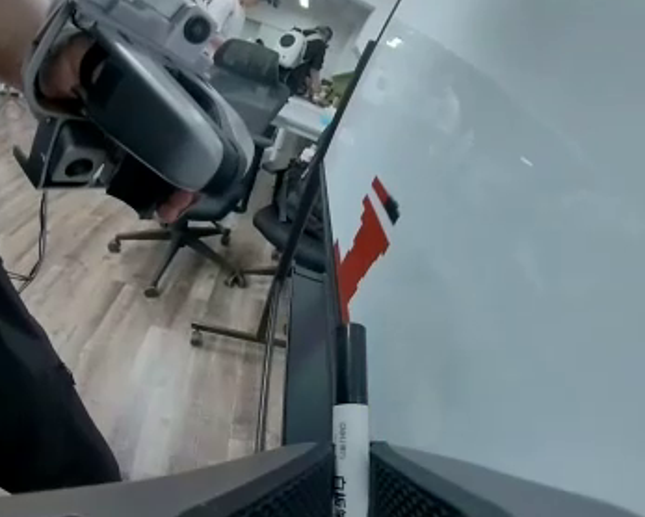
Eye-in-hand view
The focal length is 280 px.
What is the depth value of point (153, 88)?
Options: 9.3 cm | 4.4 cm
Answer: 9.3 cm
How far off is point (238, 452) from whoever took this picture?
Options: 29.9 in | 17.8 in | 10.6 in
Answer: 29.9 in
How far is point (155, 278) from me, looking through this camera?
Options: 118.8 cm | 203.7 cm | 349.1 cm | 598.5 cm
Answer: 118.8 cm
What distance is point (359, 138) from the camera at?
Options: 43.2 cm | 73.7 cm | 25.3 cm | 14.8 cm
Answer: 43.2 cm
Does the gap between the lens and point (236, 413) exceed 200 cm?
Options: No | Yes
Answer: No
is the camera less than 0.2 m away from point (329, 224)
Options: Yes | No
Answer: No
